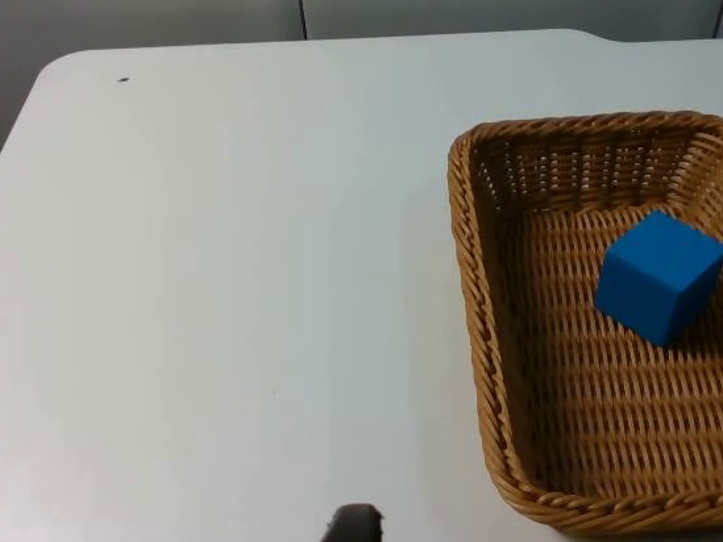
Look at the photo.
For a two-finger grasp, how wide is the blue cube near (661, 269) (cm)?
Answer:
Approximately 6.8 cm.
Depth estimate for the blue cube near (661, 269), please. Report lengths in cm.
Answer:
Close to 45.8 cm.
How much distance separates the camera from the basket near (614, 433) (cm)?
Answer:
The basket near (614, 433) sits about 45.4 cm away.
